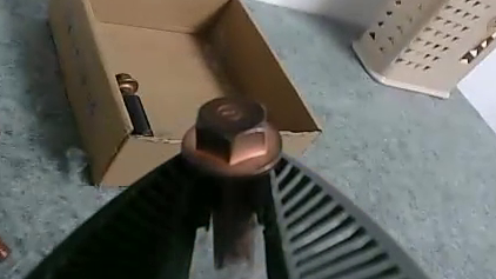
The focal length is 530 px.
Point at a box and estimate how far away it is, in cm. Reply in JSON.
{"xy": [194, 48], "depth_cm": 45.0}
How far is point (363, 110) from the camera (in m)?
0.524
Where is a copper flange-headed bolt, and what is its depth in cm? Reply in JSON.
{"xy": [233, 144], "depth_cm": 10.9}
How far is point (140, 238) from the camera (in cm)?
9.7
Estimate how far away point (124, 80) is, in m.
0.346
